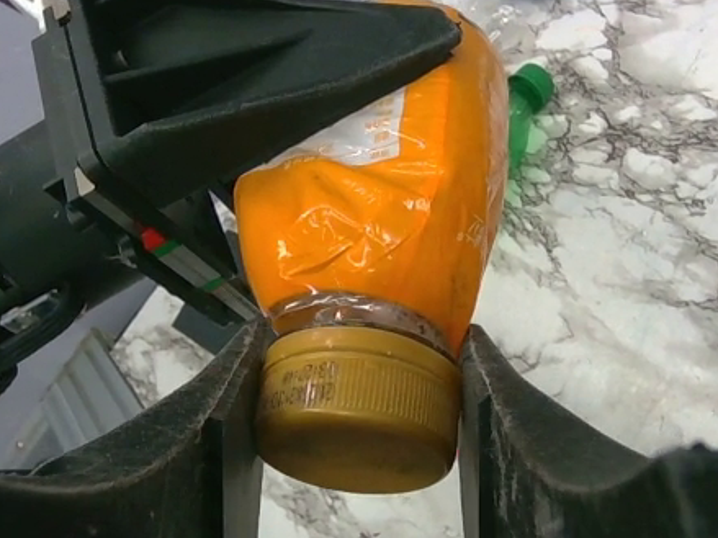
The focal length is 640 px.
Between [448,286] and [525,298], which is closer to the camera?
[448,286]

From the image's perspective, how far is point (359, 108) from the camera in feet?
0.473

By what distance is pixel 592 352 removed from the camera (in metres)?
0.364

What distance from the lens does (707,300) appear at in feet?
1.110

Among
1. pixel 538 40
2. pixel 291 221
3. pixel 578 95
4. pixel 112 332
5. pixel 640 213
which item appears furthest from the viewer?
pixel 112 332

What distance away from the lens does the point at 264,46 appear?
0.150 metres

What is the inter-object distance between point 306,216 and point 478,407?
0.052 m

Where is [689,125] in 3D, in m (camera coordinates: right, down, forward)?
(0.207, -0.090, 0.387)

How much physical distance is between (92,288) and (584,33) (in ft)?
1.353

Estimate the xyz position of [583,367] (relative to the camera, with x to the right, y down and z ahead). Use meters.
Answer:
(0.130, 0.057, 0.365)

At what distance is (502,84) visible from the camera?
16.1 cm

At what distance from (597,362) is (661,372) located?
0.035 m

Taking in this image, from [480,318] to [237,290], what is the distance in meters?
0.260

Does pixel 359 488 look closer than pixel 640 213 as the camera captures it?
Yes

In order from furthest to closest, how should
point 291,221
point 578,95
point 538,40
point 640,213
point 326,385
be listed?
point 538,40
point 578,95
point 640,213
point 291,221
point 326,385

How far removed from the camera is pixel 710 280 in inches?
13.45

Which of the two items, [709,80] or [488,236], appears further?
[709,80]

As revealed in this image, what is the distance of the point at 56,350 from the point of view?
68.7 cm

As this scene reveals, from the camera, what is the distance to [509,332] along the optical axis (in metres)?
0.402

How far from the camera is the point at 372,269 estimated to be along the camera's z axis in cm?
12.6

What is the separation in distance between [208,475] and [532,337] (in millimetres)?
326

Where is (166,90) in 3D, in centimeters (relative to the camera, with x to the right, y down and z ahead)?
(-4.4, -4.1, 15.0)

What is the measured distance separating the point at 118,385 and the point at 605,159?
483 mm
